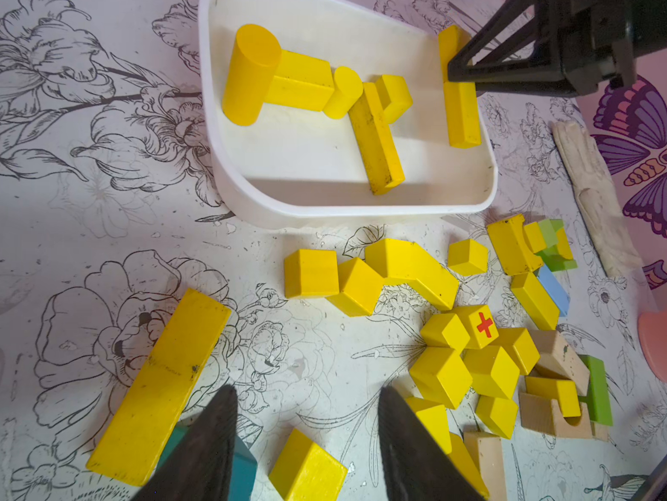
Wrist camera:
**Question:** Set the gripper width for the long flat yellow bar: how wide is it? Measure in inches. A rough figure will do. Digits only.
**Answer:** 1

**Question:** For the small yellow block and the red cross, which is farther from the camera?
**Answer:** red cross

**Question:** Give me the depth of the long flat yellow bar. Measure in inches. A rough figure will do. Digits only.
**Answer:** 6

